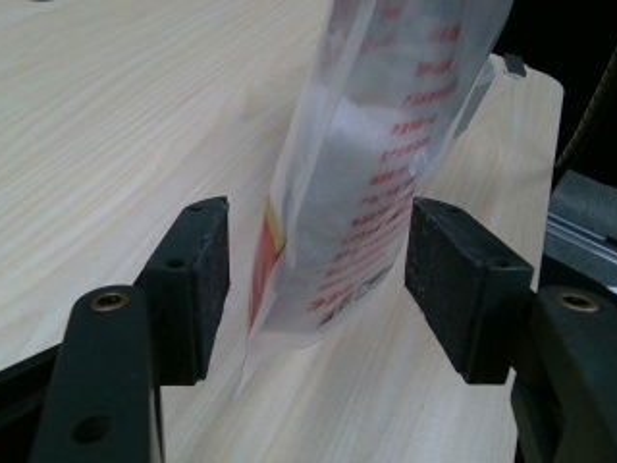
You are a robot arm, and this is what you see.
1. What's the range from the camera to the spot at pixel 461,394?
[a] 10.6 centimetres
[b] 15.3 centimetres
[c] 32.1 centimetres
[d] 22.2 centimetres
[d]
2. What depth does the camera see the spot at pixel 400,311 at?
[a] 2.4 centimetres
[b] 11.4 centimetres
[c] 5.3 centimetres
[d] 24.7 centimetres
[d]
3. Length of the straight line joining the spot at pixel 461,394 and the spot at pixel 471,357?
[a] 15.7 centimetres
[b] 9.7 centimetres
[a]
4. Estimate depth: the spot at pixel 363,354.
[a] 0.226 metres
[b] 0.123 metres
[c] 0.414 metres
[a]
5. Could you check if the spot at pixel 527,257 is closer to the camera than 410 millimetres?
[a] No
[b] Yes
[b]
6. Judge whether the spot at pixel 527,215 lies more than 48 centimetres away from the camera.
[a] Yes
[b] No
[b]
